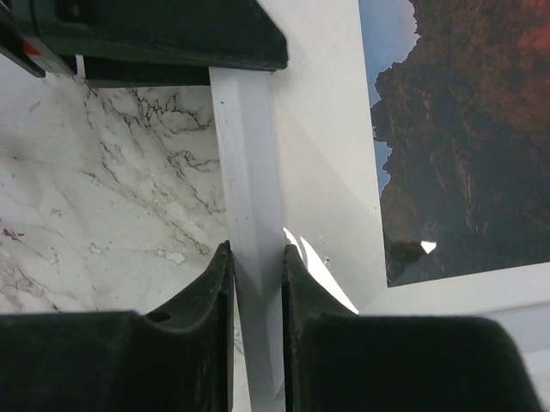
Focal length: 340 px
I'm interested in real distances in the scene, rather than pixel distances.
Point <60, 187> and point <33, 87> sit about 6.8 cm from each other.
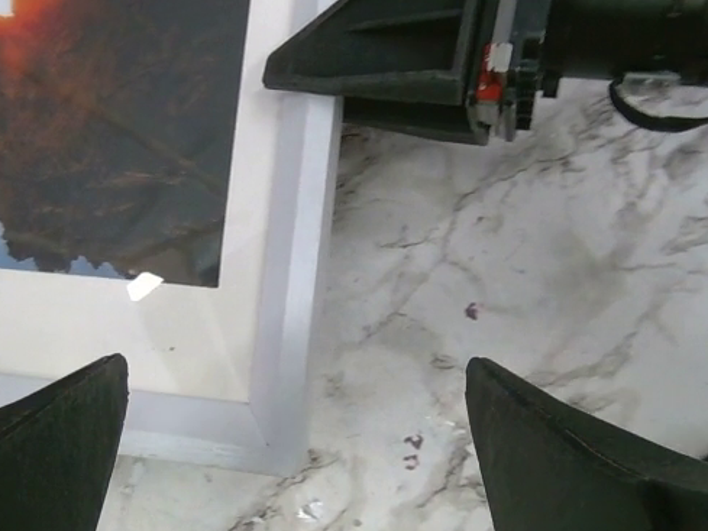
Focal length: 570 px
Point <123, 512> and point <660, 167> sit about 36.5 cm from each other.
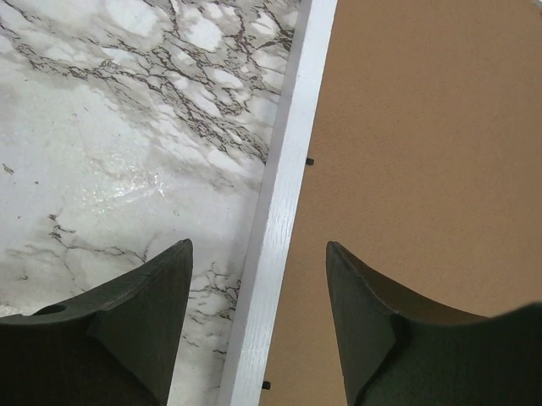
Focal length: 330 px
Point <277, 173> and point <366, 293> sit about 12.6 cm from each other.
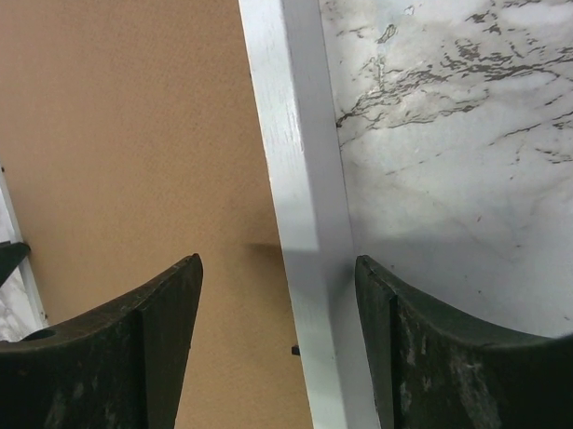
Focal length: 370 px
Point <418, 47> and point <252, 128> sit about 7.3 cm from each other.
